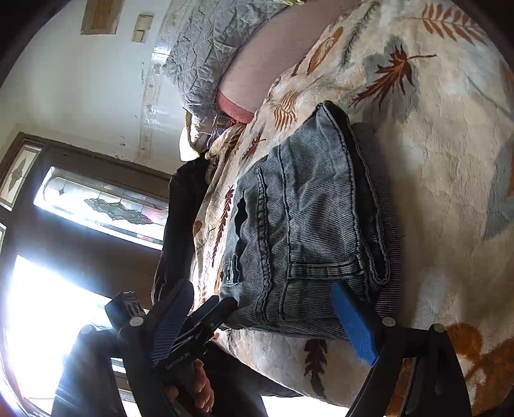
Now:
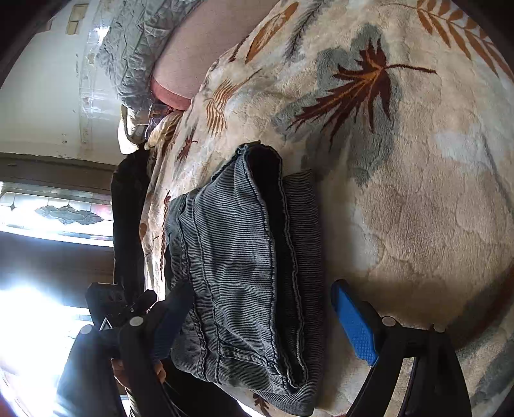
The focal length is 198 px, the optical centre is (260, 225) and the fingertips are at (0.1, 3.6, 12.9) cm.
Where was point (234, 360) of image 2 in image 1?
[306, 281]
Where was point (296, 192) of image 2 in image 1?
[360, 131]
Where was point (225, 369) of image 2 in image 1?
[295, 292]
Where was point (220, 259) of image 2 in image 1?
[302, 180]
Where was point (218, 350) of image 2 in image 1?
[288, 274]
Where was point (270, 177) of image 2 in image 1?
[341, 121]
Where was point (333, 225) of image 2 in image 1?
[389, 154]
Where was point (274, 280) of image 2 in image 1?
[353, 176]
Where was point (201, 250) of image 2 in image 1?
[284, 179]
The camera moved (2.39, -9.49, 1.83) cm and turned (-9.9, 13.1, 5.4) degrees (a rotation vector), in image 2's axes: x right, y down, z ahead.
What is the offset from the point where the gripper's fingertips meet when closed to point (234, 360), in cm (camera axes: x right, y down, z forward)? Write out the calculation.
In image 1: (306, 281)
Lens distortion: too large to triangulate
Estimated depth ≈ 13.1 cm
Right of the camera ≈ -2.1 cm
Down from the camera ≈ 10.9 cm
From the fingertips = (right, down, depth) − fingertips = (-2.1, 10.9, 13.1) − (0.1, 3.6, 12.9) = (-2.2, 7.3, 0.2) cm
Between the fingers? no
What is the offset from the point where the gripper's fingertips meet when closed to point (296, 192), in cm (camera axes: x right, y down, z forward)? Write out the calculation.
In image 1: (360, 131)
Lens distortion: too large to triangulate
Estimated depth ≈ 12.7 cm
Right of the camera = (x − centre x) × depth / focal length = (296 − 260) × 12.7 / 198 = 2.3 cm
Down from the camera = (y − centre y) × depth / focal length = (192 − 225) × 12.7 / 198 = -2.1 cm
From the fingertips = (right, down, depth) − fingertips = (2.3, -2.1, 12.7) − (0.1, 3.6, 12.9) = (2.2, -5.7, -0.2) cm
Between the fingers? no
